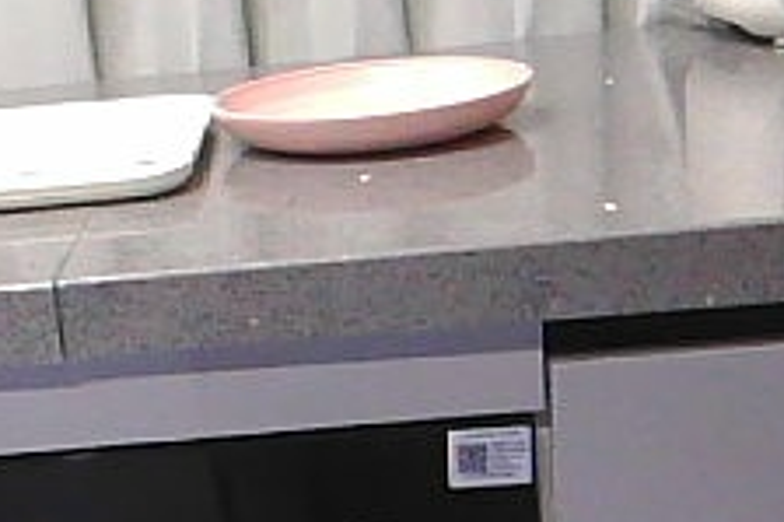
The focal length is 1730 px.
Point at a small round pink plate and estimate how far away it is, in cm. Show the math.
Pixel: (386, 124)
Endpoints: (215, 117), (525, 93)
Apparent span = √((525 - 215)² + (117 - 93)²) = 311 px
Physical span ≈ 18.4 cm
Distance from the camera = focal length × physical span / apparent span = 1730 × 18.4 / 311 = 102.4 cm
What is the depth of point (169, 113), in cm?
116.4
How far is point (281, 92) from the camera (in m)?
1.141
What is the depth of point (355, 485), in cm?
85.5
